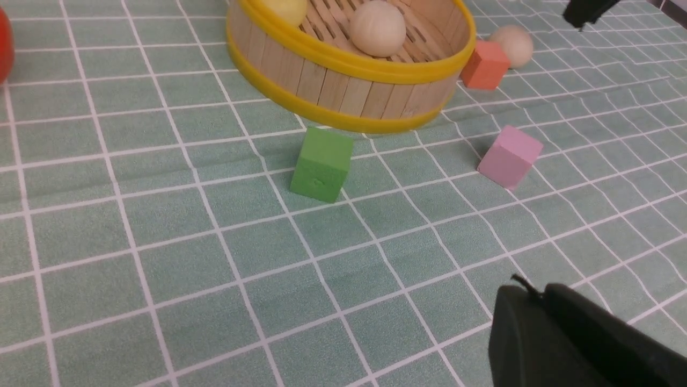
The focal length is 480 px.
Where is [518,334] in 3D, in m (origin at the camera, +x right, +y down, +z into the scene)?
(0.034, 0.026, 0.096)

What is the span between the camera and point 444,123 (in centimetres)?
43.9

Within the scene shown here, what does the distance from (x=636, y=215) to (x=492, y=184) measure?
138 millimetres

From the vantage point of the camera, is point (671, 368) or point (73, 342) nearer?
point (671, 368)

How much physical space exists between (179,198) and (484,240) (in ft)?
0.699

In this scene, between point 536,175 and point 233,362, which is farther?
point 536,175

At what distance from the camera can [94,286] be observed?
253mm

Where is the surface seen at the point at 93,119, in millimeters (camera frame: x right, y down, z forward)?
(-170, -54, 328)

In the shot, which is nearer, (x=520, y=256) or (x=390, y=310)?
(x=390, y=310)

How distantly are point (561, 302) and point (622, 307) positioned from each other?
29.0 cm

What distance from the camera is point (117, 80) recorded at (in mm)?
360

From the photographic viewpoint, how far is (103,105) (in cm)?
33.9

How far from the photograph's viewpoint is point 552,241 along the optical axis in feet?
1.221

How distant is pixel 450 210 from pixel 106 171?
0.778ft

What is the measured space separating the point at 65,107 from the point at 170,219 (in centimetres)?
11.7

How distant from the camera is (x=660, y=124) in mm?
554

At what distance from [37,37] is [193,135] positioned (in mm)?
148

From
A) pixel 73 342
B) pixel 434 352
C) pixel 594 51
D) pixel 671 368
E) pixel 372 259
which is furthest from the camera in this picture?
pixel 594 51

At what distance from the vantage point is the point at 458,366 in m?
0.280

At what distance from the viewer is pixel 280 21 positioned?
36.0 cm

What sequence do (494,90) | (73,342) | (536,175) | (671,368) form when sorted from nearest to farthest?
1. (671,368)
2. (73,342)
3. (536,175)
4. (494,90)

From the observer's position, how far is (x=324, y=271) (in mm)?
298

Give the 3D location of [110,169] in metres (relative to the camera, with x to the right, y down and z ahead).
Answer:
(-0.148, -0.019, 0.305)
